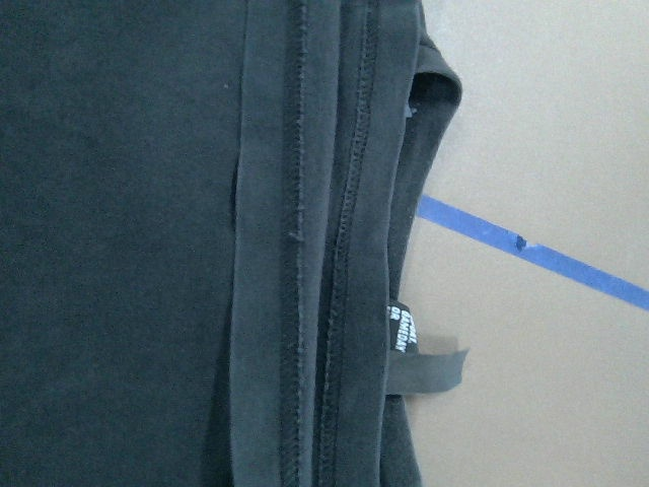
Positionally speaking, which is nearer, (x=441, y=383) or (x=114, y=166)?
(x=114, y=166)

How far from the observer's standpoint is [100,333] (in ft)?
0.479

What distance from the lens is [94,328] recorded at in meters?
0.146

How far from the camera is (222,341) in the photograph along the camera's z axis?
157 mm

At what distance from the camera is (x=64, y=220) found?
0.146m

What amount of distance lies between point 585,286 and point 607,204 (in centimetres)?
4.5

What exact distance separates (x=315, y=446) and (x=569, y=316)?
0.440 ft

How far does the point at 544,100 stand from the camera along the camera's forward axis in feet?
0.746

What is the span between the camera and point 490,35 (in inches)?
8.70

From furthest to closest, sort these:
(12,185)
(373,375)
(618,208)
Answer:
1. (618,208)
2. (373,375)
3. (12,185)

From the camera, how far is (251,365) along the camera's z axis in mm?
156

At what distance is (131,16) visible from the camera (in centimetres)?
15.8

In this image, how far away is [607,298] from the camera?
226mm

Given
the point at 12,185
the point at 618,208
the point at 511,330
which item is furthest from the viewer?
the point at 618,208

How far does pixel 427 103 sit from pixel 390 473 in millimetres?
144

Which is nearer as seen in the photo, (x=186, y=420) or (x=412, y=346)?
(x=186, y=420)

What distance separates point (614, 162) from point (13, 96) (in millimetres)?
261

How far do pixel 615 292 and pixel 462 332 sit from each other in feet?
0.296

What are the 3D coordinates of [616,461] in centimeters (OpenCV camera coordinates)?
(13.5, 10.2, 21.7)

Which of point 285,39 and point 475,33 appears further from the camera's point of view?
point 475,33

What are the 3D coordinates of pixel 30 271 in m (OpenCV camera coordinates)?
(-0.089, 0.009, 0.142)

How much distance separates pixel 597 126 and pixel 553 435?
0.152 metres

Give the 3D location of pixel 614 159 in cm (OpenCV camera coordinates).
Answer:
(14.7, -4.2, 23.9)
